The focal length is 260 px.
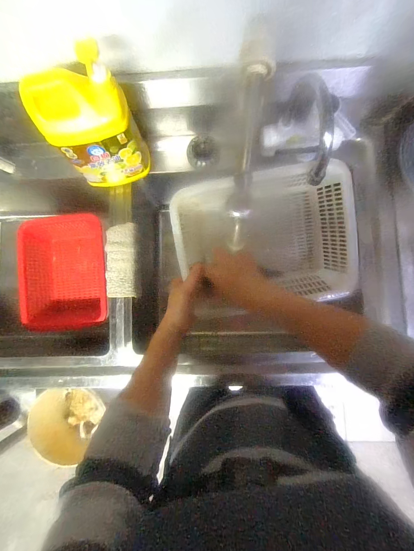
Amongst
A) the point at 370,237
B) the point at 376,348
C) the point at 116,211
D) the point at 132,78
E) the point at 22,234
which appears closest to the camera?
the point at 376,348

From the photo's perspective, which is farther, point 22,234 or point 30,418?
point 30,418

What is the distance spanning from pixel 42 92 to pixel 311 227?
465 mm

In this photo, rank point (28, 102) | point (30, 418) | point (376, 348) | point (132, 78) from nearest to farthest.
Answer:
point (376, 348) < point (28, 102) < point (132, 78) < point (30, 418)

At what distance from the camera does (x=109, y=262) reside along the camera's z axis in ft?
1.772

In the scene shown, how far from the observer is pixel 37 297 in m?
0.651

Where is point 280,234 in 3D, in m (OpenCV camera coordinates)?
(0.140, -0.077, 0.494)

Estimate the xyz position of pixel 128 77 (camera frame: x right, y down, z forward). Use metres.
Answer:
(-0.138, -0.350, 0.461)

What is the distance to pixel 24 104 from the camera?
36.8 cm

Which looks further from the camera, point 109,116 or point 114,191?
point 114,191

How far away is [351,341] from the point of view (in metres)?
0.313

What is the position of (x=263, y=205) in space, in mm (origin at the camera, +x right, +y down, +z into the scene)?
(108, -133, 498)

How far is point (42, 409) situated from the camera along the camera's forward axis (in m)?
0.904

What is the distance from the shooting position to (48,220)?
67.6 centimetres

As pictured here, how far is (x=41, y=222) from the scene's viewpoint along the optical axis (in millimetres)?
664

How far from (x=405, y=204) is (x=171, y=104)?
51.4 cm

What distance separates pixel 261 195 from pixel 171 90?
0.982 ft

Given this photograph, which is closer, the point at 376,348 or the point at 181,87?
the point at 376,348

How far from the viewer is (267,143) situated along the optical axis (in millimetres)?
493

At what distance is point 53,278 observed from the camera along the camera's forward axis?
2.251ft

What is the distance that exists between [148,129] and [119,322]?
1.381 feet

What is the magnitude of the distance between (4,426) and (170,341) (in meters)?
0.886

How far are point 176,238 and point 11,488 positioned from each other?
147.8 centimetres
